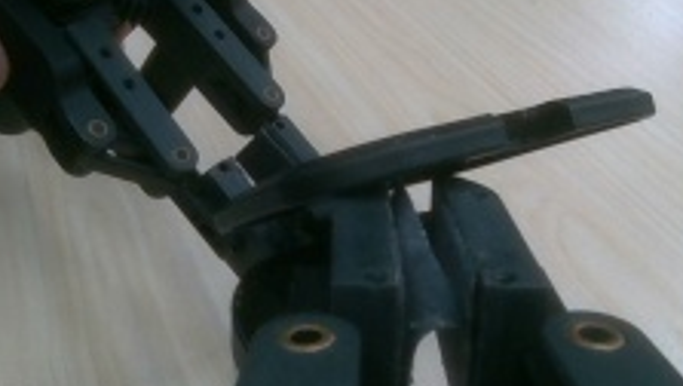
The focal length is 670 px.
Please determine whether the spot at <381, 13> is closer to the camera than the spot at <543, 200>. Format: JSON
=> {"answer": false}
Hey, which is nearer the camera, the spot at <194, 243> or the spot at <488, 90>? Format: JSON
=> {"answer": "spot at <194, 243>"}
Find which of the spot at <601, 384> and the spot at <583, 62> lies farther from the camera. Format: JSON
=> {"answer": "spot at <583, 62>"}
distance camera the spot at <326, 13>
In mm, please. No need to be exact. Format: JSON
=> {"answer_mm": 413}
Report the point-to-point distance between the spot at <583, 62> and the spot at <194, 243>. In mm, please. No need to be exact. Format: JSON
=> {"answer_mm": 276}
